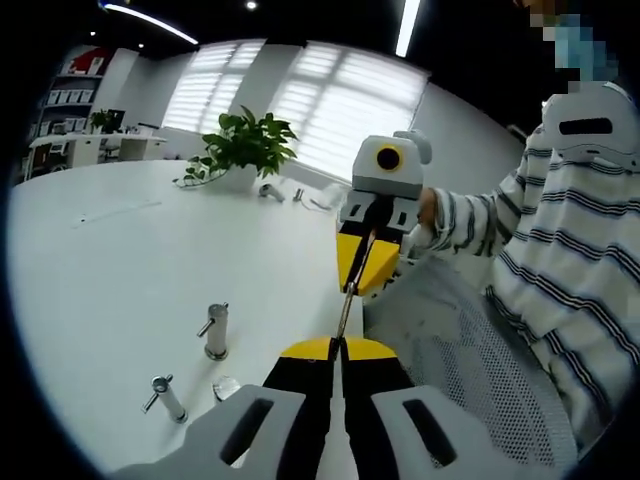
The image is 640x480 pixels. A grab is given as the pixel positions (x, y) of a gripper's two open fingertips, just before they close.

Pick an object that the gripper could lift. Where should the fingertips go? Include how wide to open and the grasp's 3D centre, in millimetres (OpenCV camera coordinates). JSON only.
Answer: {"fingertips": [[183, 333], [248, 336]], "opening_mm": 68, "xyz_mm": [-114, 88, 168]}

